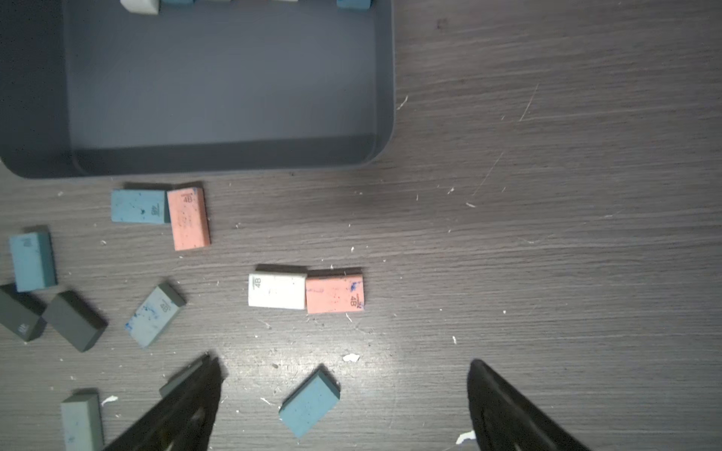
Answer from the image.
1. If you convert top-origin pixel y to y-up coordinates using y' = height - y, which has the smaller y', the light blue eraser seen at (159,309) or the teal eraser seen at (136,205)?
the light blue eraser
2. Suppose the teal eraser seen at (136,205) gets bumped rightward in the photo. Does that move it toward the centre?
yes
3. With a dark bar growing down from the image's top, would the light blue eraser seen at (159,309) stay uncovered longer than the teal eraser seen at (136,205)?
yes
